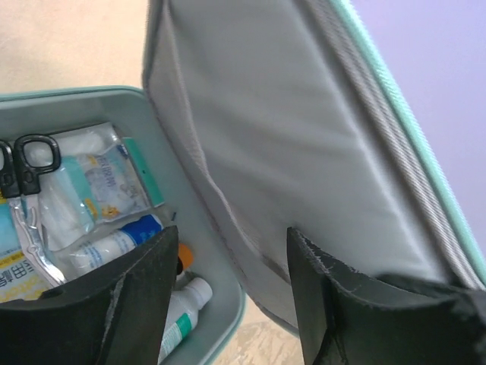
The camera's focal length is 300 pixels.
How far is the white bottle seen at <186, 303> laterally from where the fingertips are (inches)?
2.1 in to the left.
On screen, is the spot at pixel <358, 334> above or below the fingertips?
Below.
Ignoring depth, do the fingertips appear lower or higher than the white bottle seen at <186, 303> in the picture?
Higher.
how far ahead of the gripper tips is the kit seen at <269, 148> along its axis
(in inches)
0.9 in.
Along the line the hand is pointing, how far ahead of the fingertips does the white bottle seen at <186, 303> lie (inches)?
1.1 in.
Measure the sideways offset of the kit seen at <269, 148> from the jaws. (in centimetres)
1.8 cm to the right.
